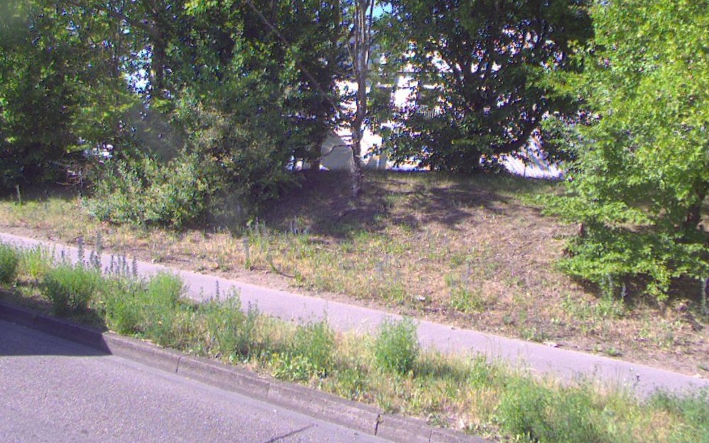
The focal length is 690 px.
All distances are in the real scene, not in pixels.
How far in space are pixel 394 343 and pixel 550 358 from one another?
8.38ft

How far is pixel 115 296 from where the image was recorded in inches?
324

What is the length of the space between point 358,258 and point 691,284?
505 centimetres

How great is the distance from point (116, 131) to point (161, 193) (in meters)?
2.21

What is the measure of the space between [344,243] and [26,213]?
777cm

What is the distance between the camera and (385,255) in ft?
39.8

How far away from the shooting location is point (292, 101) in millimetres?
15634

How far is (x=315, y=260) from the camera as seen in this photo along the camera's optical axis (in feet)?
38.7

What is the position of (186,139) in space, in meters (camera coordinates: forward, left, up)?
(14.34, 3.52, 1.66)

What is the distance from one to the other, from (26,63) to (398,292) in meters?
12.1

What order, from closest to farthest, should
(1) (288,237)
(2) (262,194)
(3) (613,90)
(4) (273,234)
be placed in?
(3) (613,90) < (1) (288,237) < (4) (273,234) < (2) (262,194)

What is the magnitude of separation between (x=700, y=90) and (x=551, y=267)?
3334 mm

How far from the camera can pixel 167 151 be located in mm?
14422

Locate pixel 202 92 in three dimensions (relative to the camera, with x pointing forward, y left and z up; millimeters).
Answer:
(15171, 3368, 2742)

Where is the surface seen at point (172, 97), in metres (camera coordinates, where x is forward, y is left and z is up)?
(16.20, 4.33, 2.82)

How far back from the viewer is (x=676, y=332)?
9193mm

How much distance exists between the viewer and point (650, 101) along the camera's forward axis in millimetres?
9156

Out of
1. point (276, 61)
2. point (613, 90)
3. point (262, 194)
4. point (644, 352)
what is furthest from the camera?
point (276, 61)

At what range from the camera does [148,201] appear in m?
14.0

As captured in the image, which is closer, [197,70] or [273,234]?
[273,234]

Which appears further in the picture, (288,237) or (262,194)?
(262,194)

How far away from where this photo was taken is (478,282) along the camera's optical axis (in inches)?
427

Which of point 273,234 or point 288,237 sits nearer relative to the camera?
point 288,237
